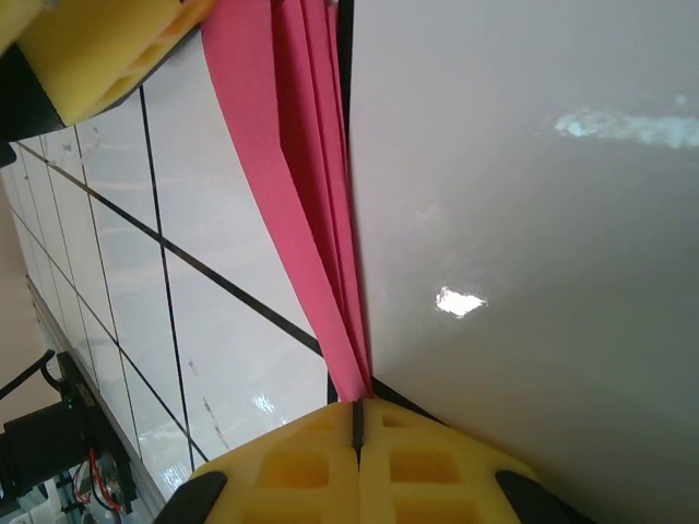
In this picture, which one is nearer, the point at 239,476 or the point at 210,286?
the point at 239,476

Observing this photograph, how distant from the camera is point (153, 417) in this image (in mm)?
251

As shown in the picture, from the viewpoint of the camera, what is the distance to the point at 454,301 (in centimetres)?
7.1

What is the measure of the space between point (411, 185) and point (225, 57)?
0.181 ft

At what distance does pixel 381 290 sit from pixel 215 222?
6.6cm

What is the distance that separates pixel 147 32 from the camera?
0.279 feet

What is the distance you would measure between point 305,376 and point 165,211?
85 millimetres

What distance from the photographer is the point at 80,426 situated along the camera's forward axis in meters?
0.396

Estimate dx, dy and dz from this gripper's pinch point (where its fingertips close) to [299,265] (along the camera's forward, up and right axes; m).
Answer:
(0.003, 0.035, -0.013)

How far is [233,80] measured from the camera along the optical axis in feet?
0.314

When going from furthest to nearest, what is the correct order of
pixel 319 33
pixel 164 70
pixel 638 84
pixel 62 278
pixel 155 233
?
pixel 62 278, pixel 155 233, pixel 164 70, pixel 319 33, pixel 638 84

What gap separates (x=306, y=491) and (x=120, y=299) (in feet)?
0.711

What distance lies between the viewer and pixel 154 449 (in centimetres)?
27.1

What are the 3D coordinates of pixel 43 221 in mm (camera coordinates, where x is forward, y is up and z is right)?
(374, 40, -268)

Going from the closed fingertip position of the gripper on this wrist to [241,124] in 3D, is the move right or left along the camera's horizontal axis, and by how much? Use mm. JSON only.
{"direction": "left", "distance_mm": 27}

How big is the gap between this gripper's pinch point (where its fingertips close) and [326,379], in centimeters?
1.6

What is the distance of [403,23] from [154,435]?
10.67 inches

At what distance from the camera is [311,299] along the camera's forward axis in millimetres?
97

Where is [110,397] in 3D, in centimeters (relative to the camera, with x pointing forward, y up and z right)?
(34.3, -10.5, -19.1)

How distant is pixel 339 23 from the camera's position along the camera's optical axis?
0.074 m

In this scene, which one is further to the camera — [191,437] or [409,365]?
[191,437]

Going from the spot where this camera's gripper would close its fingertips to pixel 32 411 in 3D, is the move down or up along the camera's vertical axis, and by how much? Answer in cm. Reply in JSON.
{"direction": "down", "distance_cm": 19.9}

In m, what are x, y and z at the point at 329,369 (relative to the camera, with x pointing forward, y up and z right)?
(0.099, -0.024, -0.005)

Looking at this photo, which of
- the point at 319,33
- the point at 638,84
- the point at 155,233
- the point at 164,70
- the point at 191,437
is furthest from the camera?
the point at 191,437

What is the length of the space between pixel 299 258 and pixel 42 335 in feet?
2.432

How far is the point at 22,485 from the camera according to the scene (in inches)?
14.33

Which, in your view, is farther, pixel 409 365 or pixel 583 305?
pixel 409 365
